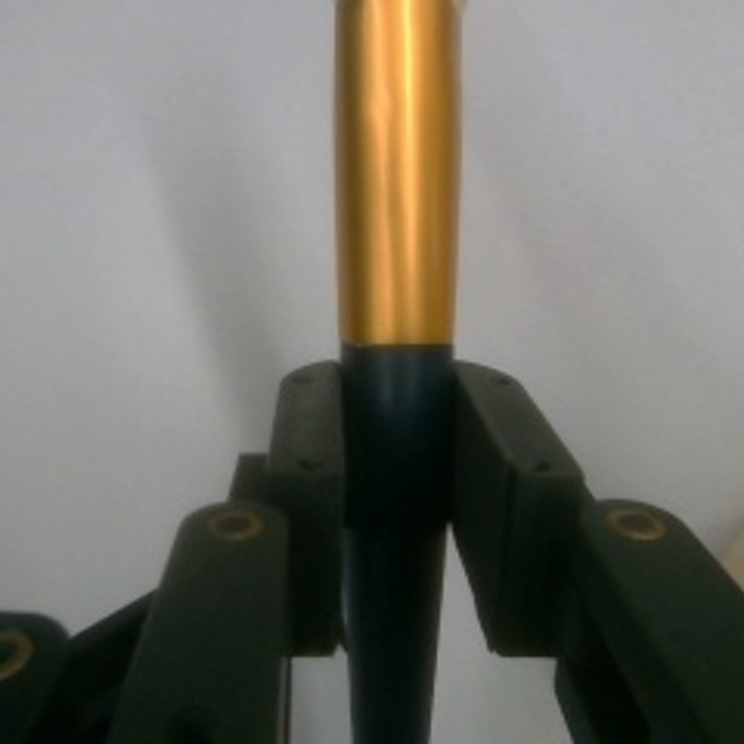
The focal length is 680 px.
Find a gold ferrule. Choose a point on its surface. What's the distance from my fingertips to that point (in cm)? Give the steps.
Where the fingertips would meet: pixel (383, 423), depth ≈ 11.2 cm
Gold ferrule: pixel (398, 35), depth ≈ 7.6 cm
Ahead = object depth - fingertip depth = 7.6 - 11.2 = -3.6 cm
Right of the fingertips ≈ -0.1 cm
Down from the fingertips ≈ -4.7 cm
Total distance = sqrt(ahead^2 + right^2 + down^2) = sqrt((-3.6)^2 + (-0.1)^2 + (-4.7)^2) = 5.9 cm
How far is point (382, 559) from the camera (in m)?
0.086
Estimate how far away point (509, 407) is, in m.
0.081
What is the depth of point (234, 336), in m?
0.177
